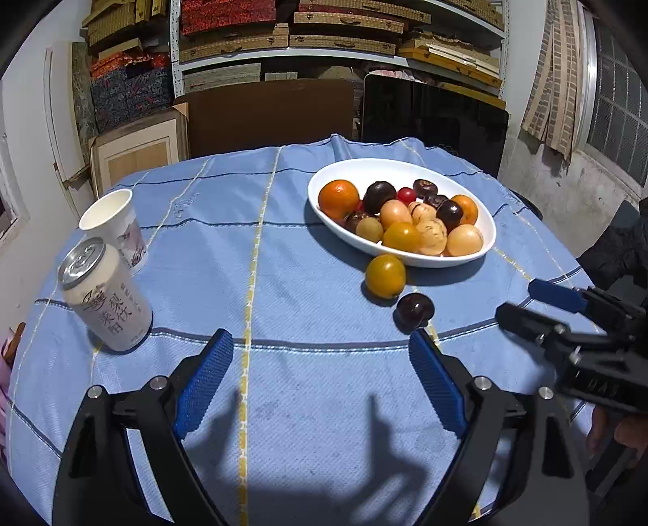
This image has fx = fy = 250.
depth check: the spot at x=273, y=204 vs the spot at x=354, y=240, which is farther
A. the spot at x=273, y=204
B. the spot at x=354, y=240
A
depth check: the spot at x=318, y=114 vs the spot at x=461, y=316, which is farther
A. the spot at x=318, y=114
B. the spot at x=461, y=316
A
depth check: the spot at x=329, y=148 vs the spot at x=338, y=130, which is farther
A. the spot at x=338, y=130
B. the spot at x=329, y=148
A
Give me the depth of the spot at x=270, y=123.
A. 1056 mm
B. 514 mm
A
